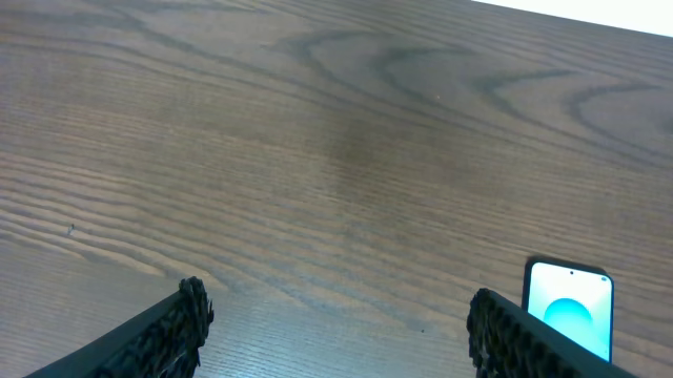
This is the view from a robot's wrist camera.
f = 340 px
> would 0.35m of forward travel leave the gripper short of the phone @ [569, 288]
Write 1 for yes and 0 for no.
0
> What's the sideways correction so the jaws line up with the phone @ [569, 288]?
Estimate: 0.205m to the right.
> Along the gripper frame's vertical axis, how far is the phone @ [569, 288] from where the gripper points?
Move the gripper 0.138m down.
